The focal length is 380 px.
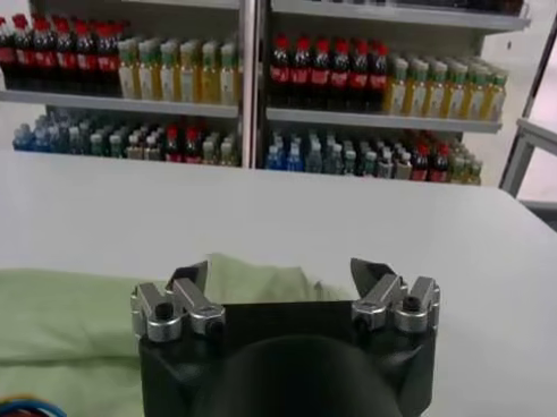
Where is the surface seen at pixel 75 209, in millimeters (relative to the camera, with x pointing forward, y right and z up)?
(480, -256, -1)

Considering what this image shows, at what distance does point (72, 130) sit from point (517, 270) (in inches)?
60.28

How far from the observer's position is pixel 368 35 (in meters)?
1.555

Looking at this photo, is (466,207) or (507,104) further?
(507,104)

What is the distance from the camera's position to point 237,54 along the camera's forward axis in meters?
1.348

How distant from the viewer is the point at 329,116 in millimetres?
1364

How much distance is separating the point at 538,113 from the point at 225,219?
7.212 feet

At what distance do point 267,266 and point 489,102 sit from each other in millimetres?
1329

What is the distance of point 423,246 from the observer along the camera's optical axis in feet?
1.475

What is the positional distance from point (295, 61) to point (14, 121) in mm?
1726

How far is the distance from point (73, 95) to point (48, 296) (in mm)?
1249

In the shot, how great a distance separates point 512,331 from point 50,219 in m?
0.508

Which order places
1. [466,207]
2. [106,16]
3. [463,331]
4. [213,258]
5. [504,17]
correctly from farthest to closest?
1. [106,16]
2. [504,17]
3. [466,207]
4. [213,258]
5. [463,331]

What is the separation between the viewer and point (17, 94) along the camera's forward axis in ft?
4.509

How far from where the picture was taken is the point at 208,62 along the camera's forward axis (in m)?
1.357

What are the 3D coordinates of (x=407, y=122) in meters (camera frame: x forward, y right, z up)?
(1.372, 0.476, 0.315)

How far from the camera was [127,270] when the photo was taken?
1.233 ft

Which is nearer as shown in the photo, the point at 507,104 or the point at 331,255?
the point at 331,255

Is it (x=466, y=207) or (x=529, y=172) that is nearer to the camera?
(x=466, y=207)

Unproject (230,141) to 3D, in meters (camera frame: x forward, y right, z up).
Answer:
(1.480, -0.186, 0.263)

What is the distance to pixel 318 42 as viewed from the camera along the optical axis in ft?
4.403

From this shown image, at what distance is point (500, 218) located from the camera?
53.4 centimetres

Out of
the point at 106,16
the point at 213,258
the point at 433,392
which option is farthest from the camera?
the point at 106,16
